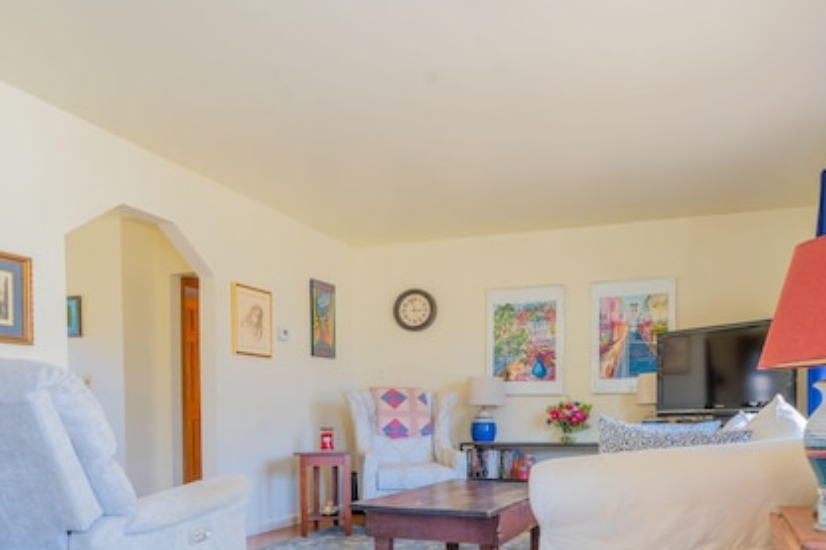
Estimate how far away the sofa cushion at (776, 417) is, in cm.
272.8
